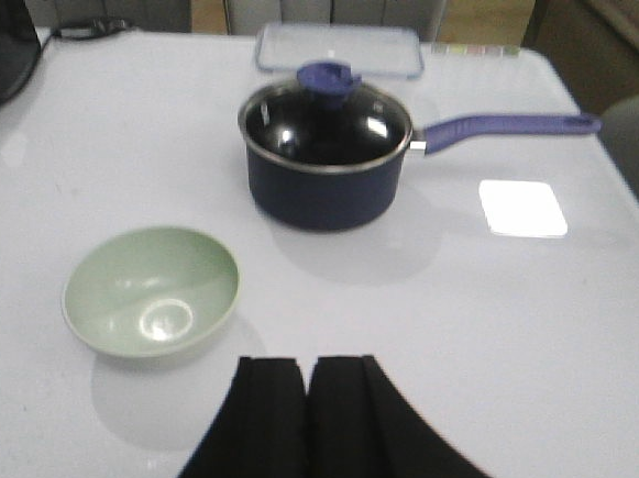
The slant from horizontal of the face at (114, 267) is 83 deg.
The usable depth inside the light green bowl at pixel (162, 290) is 2.1 inches.
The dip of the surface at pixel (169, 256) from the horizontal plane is 84 deg.
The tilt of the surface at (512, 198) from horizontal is 0 deg.
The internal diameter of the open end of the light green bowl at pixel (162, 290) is 5.0 inches.
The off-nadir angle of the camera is 45 deg.
